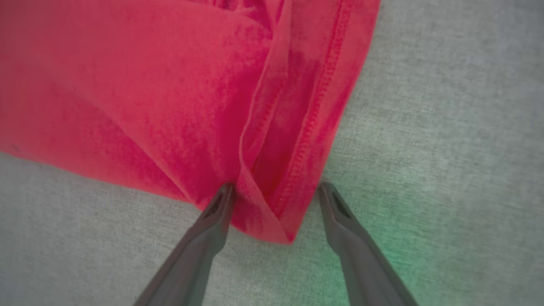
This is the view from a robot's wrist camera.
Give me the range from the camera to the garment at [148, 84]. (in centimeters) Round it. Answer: 10
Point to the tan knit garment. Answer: Not in this picture.
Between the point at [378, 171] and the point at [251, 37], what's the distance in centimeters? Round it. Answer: 8
